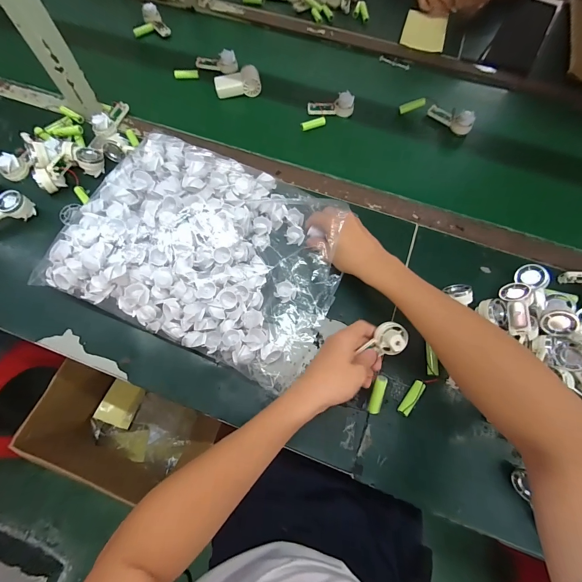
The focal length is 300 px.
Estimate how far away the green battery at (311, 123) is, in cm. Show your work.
Edge pixels: (301, 127), (325, 119)
True span ≈ 5.3 cm
Span in pixels = √((325 − 301)² + (127 − 119)²) = 25 px
Distance from the camera = focal length × true span / span in pixels = 300 × 5.3 / 25 = 63.6 cm
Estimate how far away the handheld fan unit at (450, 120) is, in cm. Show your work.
Edge pixels: (426, 114), (474, 123)
True span ≈ 10.0 cm
Span in pixels = √((474 − 426)² + (123 − 114)²) = 49 px
Distance from the camera = focal length × true span / span in pixels = 300 × 10.0 / 49 = 61.2 cm
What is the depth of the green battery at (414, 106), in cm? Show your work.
Edge pixels: (398, 111), (426, 100)
True span ≈ 6.2 cm
Span in pixels = √((426 − 398)² + (111 − 100)²) = 30 px
Distance from the camera = focal length × true span / span in pixels = 300 × 6.2 / 30 = 62.0 cm
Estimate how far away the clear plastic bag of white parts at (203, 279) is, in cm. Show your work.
Edge pixels: (64, 219), (320, 335)
True span ≈ 41.4 cm
Span in pixels = √((320 − 64)² + (335 − 219)²) = 281 px
Distance from the camera = focal length × true span / span in pixels = 300 × 41.4 / 281 = 44.2 cm
